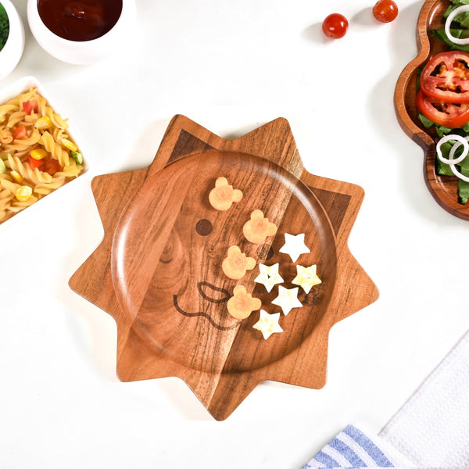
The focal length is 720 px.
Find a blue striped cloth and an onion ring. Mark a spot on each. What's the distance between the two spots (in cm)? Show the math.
Blue striped cloth: pixel (357, 452), depth ≈ 68.7 cm
Onion ring: pixel (452, 155), depth ≈ 69.1 cm
Difference in the image plane ≈ 29.8 cm
Depth difference = 69.1 - 68.7 = 0.4 cm
Total distance = √(difference in the image plane² + depth difference²) = √(29.8² + 0.4²) = 29.8 cm
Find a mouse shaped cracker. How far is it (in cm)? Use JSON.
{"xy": [242, 303], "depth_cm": 67.4}
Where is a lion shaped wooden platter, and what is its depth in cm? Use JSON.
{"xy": [193, 252], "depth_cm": 68.3}
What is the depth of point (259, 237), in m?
0.679
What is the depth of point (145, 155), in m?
0.701
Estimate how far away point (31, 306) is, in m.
0.692
